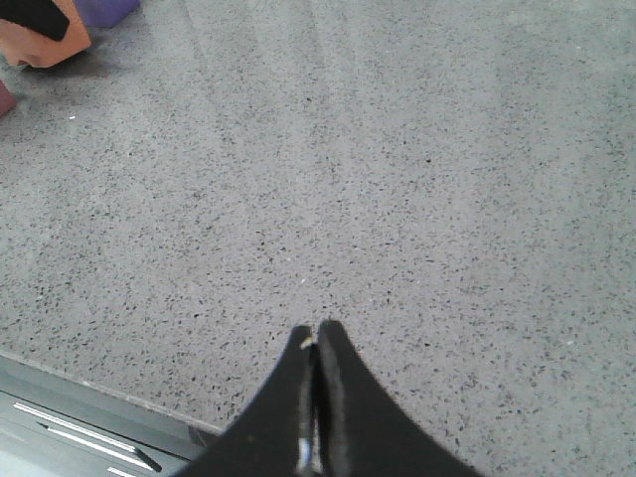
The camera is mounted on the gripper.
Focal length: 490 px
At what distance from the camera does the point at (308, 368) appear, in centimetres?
Its depth is about 9.0 cm.

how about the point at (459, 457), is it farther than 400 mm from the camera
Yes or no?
No

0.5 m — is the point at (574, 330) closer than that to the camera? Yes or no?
Yes

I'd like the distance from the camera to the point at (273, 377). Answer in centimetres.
It's 8.9 cm away.

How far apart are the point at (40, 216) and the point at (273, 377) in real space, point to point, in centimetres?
That's roughly 33.3 cm.

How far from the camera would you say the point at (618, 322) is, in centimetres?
The point at (618, 322) sits about 25.3 cm away.

